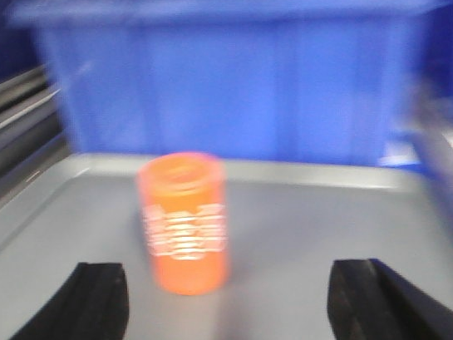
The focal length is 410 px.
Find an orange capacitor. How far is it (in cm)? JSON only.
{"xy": [180, 184], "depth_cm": 22.9}
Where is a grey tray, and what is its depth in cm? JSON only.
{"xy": [259, 332], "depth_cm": 23.8}
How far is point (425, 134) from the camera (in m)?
0.43
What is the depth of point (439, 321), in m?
0.09
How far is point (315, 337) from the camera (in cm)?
23.4
